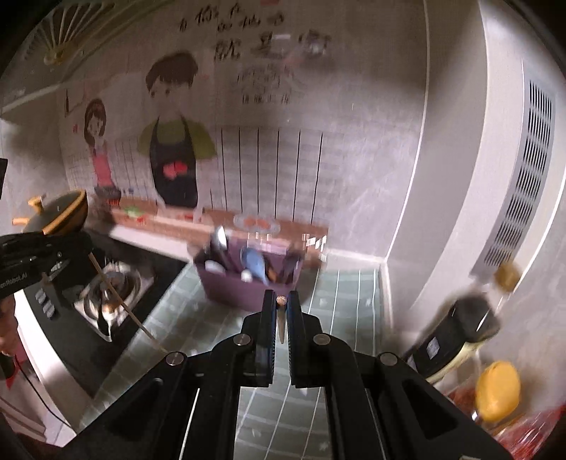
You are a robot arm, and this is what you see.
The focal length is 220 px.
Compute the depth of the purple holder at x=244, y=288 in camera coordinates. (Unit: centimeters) 36.4 cm.
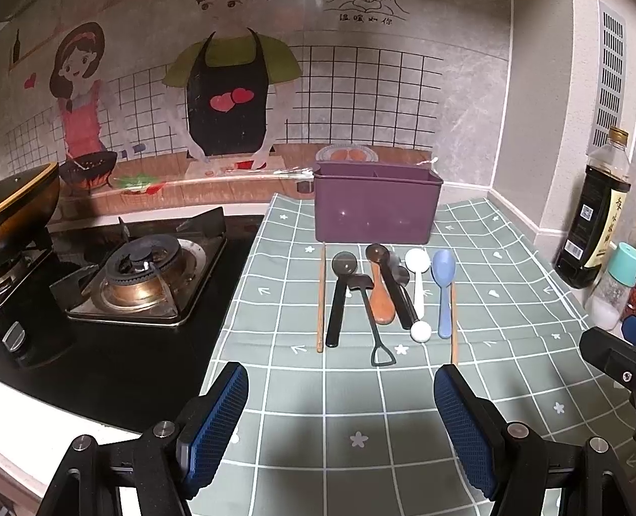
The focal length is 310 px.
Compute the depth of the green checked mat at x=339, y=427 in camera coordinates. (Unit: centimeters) 21.6 cm.
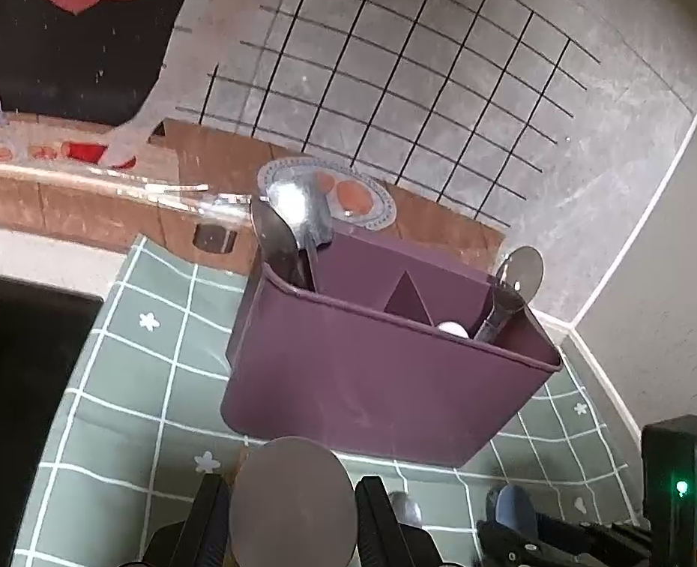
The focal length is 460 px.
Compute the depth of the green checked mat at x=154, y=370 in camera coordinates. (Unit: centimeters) 25.6 cm.
